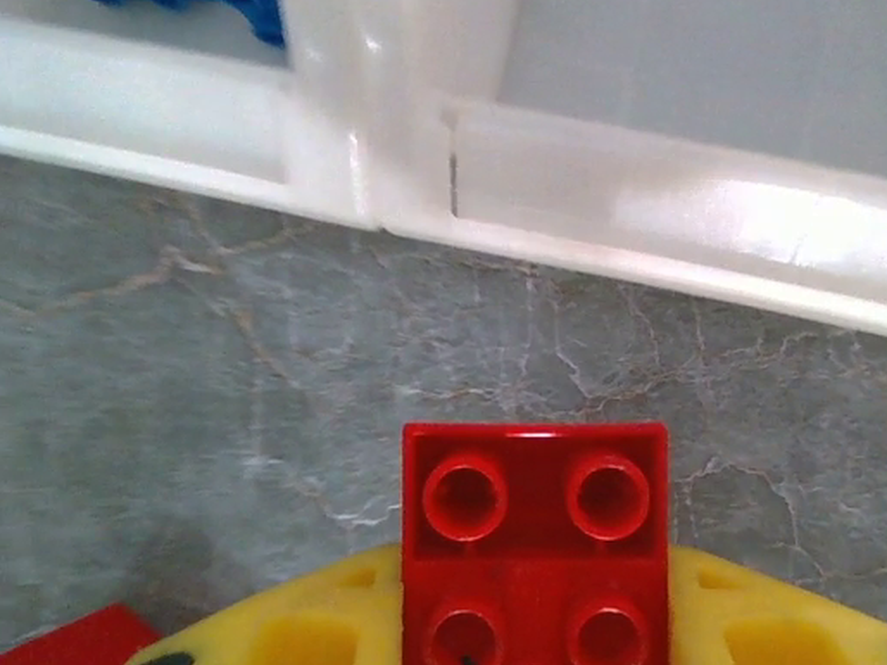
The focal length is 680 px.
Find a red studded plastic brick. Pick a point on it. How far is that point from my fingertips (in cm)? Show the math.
Where the fingertips would meet: at (546, 581), depth ≈ 9.3 cm
Red studded plastic brick: at (534, 524), depth ≈ 7.7 cm
Ahead = object depth − fingertip depth = 7.7 − 9.3 = -1.6 cm
Right of the fingertips ≈ -0.1 cm
Down from the fingertips ≈ -1.3 cm
Total distance = √(ahead² + right² + down²) = √((-1.6)² + (-0.1)² + (-1.3)²) = 2.1 cm
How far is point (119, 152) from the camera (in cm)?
12.9
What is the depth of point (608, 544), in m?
0.08
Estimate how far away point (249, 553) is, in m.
0.15
